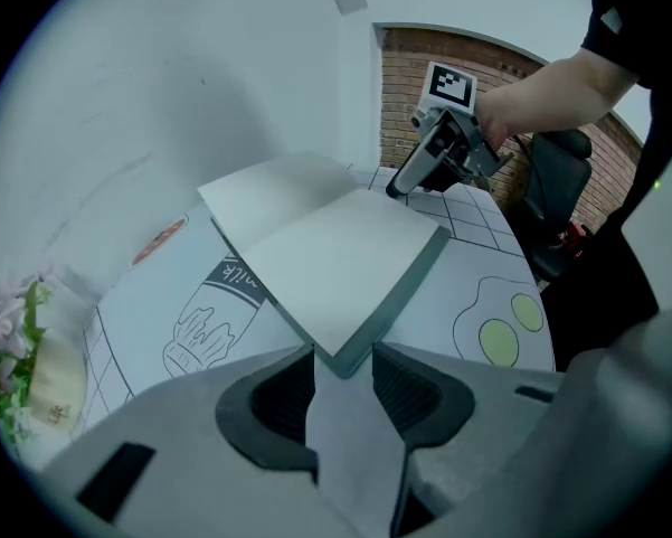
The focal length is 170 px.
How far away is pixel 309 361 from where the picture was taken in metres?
0.10

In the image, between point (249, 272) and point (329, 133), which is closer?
point (249, 272)

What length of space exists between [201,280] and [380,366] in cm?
20.1

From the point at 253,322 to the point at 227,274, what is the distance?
72 millimetres

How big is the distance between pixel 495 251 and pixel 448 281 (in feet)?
0.35

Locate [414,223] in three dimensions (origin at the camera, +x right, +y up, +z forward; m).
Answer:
(0.106, 0.062, 0.210)

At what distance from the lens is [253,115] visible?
1.136 ft

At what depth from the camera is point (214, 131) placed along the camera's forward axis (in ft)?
0.91

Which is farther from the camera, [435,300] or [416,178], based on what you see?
[416,178]

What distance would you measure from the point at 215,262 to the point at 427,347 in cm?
23.8

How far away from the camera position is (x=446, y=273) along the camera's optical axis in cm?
15.6

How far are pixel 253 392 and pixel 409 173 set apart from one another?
249 millimetres

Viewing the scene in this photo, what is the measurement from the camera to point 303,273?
16.6 cm

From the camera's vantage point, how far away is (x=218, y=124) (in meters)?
0.28

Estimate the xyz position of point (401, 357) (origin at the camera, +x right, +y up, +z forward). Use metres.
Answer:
(0.037, -0.051, 0.086)

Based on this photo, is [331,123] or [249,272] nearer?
[249,272]

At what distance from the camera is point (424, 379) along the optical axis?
0.06 m

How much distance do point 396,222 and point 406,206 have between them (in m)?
0.05

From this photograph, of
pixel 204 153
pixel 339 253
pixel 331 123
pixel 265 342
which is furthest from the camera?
pixel 331 123

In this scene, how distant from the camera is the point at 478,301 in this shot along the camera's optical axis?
132 millimetres

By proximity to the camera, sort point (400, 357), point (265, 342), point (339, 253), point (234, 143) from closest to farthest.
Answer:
point (400, 357)
point (265, 342)
point (339, 253)
point (234, 143)

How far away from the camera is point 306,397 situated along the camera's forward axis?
3.76 inches

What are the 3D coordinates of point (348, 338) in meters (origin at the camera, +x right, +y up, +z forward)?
(0.009, -0.053, 0.124)
